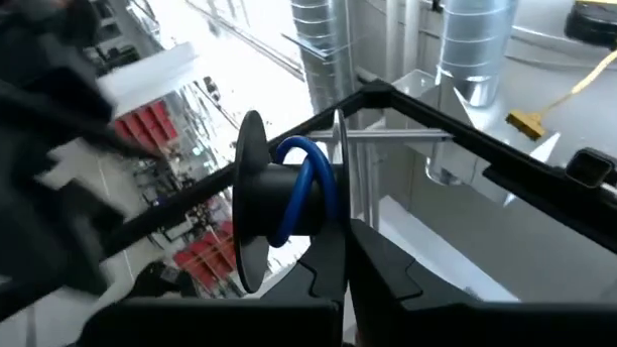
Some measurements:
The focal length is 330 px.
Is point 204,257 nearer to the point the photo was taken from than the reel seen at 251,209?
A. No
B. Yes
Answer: A
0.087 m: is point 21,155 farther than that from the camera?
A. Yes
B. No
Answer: A
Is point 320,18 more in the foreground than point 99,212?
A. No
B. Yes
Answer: A
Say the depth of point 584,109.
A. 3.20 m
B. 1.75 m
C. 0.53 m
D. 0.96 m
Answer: B
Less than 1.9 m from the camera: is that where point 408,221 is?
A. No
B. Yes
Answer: A
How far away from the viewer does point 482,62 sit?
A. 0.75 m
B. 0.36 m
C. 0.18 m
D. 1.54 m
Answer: D
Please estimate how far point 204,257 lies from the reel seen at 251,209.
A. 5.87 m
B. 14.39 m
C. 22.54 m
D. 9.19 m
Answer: A
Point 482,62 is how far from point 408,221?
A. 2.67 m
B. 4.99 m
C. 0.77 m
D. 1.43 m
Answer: A
